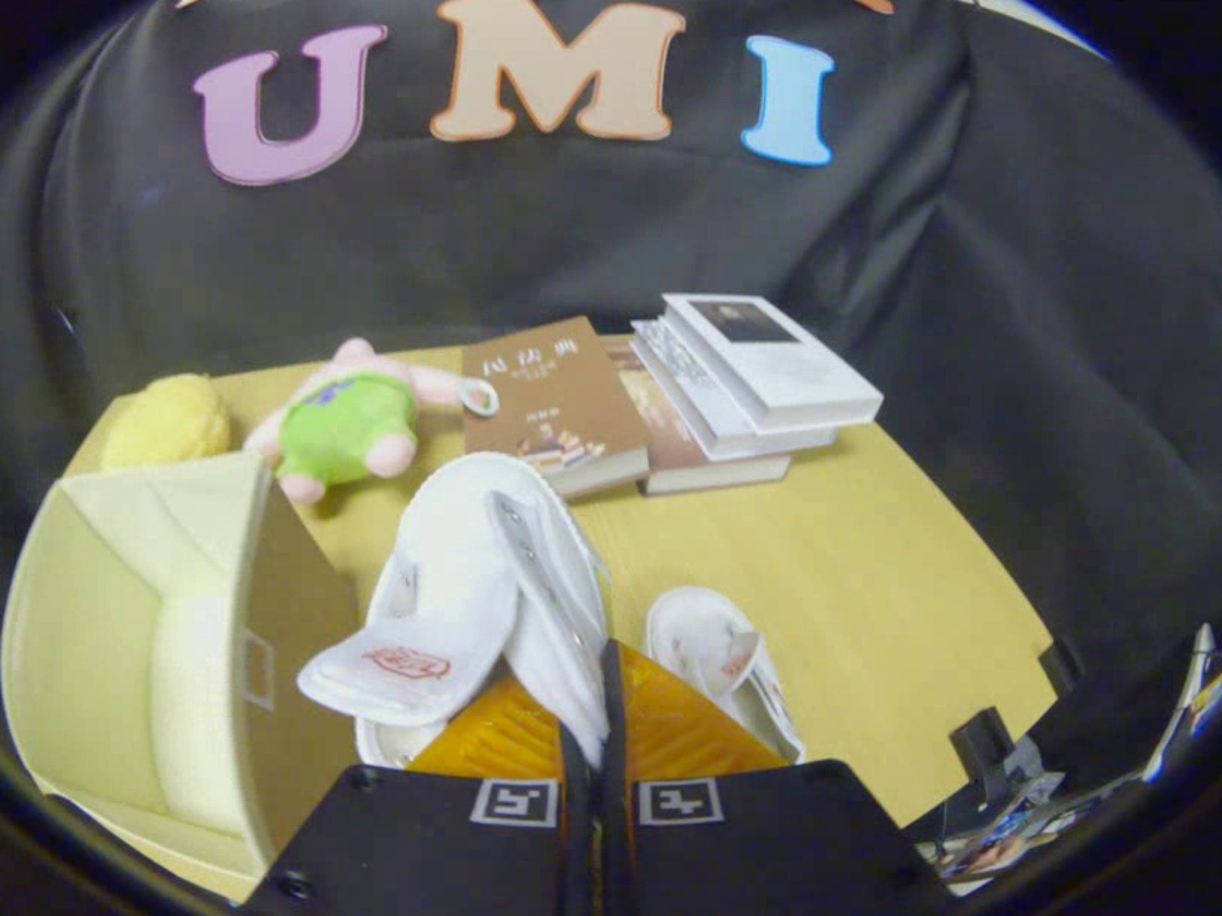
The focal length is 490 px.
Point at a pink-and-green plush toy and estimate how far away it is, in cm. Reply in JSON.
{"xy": [339, 433], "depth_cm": 37.9}
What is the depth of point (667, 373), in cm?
56.7
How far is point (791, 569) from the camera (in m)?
0.431
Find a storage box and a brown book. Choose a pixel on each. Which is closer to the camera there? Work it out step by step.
Storage box: pixel (200, 542), depth: about 18.2 cm
Brown book: pixel (564, 422), depth: about 47.2 cm
Comparison: 18.2 < 47.2
Answer: storage box
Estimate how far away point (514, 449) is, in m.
0.451
